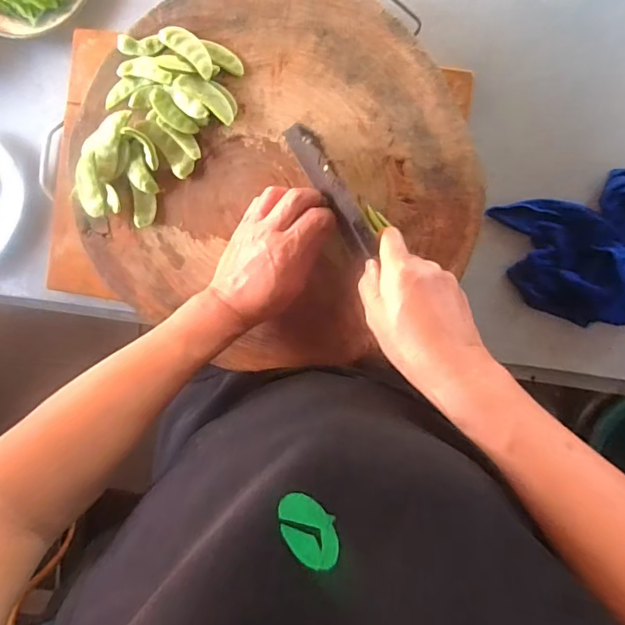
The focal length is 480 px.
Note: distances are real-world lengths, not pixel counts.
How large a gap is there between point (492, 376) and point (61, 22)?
615mm

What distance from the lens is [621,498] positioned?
1.186 ft

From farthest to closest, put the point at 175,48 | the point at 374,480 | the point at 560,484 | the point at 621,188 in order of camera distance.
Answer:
1. the point at 621,188
2. the point at 175,48
3. the point at 560,484
4. the point at 374,480

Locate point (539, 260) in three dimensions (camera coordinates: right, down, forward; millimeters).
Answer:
(251, -66, 575)

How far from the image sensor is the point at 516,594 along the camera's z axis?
28.3cm

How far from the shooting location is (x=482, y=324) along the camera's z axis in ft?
2.123

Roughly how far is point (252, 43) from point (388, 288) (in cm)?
28.3

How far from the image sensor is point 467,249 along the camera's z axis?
510mm

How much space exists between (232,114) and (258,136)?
3.5 centimetres

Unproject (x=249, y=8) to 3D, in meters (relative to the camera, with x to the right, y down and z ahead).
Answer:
(-0.063, -0.310, 0.441)

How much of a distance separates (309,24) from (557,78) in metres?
0.313

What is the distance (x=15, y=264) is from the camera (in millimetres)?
590

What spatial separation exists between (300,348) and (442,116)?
0.277 metres

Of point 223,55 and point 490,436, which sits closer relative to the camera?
point 490,436

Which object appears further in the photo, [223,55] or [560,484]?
[223,55]

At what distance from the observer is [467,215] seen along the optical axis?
0.501 m

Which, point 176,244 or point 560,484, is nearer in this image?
point 560,484

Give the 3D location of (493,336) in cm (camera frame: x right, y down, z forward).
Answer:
(22.0, 2.0, 64.7)

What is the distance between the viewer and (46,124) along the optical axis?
1.806 ft

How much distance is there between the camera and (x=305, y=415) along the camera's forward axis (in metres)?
0.370

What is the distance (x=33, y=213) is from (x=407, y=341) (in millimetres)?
492

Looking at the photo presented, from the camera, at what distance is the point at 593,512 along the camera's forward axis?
1.158 ft

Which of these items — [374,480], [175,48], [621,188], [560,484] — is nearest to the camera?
[374,480]
